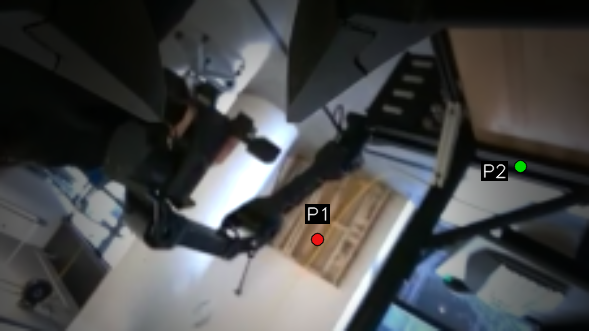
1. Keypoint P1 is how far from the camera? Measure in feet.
12.4 feet
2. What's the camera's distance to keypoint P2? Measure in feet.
2.4 feet
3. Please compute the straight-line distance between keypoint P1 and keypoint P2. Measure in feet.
10.3 feet
